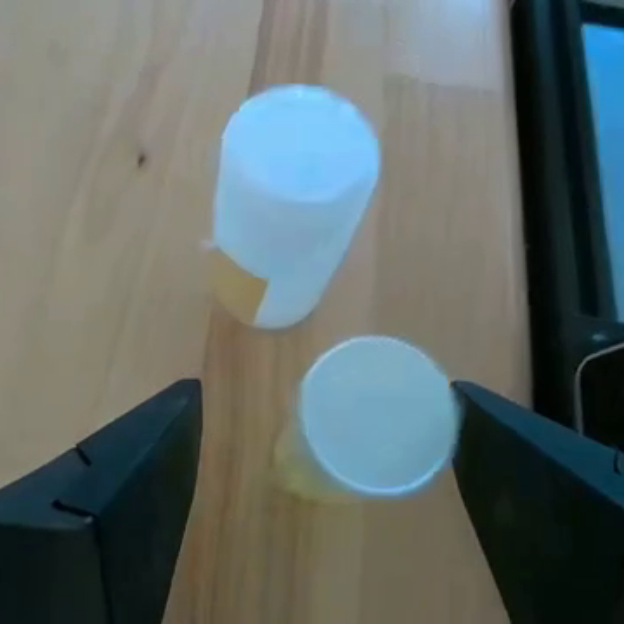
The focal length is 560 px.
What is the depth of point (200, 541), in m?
0.14
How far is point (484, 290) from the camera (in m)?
0.18
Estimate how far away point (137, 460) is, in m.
0.07
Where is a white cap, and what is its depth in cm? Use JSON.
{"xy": [377, 404], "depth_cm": 9.2}
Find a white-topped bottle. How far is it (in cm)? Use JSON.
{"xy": [299, 141], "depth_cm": 11.1}
